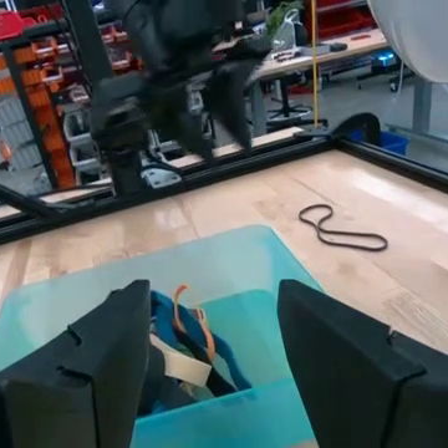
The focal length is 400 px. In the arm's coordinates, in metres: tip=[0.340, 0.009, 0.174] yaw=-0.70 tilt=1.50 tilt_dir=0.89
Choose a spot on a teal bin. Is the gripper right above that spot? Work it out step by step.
Teal bin: at (41, 317)
Spot straight below the gripper: below the image
Gap right in the image ~ -0.168 m
Gap up in the image ~ 0.207 m
Image right, in the arm's axes = (cos(yaw), sin(yaw)) = (cos(-0.70), sin(-0.70)) = (0.765, -0.644)
Image up, in the arm's axes = (-sin(yaw), cos(yaw)) = (0.644, 0.765)
Move = gap right * image right + gap up * image up = -0.168 * (0.765, -0.644) + 0.207 * (0.644, 0.765) = (0.005, 0.267) m
Goal = tip + move = (0.340, 0.009) + (0.005, 0.267) = (0.345, 0.276) m
Length of the move = sqrt(0.005**2 + 0.267**2) = 0.267 m
Lined up (within 0.02 m)? 0.267 >= 0.02, so no
